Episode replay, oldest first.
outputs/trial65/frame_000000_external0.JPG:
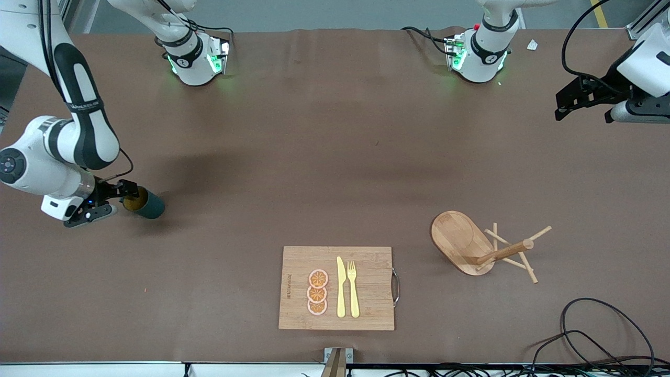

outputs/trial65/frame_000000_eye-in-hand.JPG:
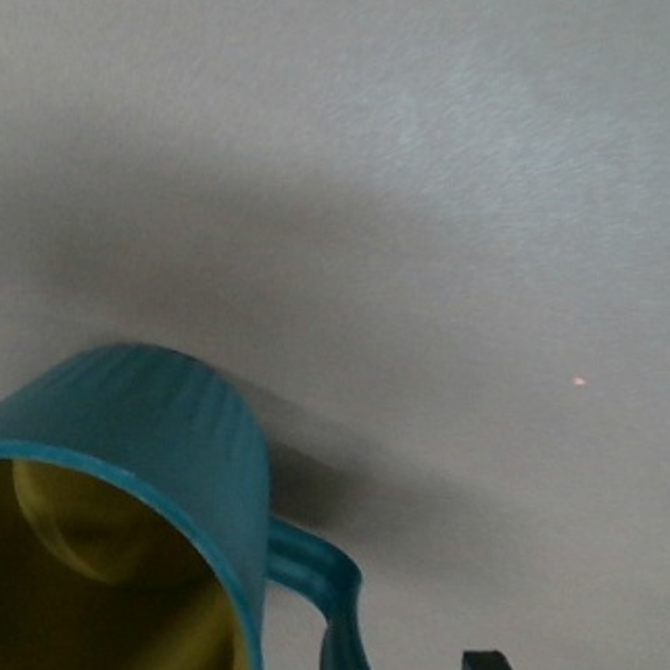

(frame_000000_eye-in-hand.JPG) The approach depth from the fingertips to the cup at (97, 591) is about 62 mm.
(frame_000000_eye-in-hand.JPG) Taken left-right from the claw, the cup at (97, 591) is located 40 mm to the left.
